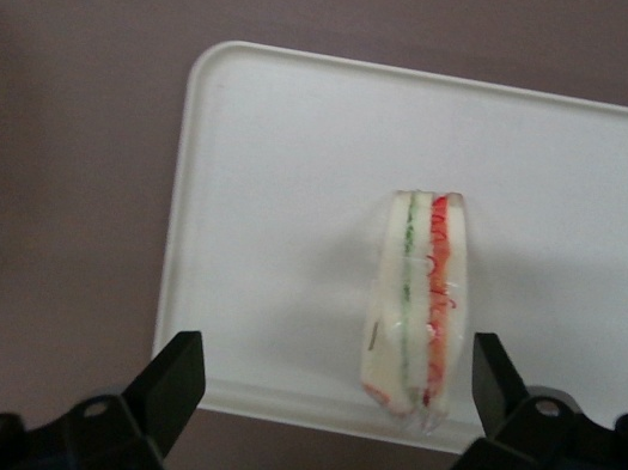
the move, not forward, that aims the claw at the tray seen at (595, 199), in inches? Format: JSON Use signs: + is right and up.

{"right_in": 6.5, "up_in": 0.8}

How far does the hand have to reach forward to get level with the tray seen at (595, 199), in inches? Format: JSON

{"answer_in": 6.4}

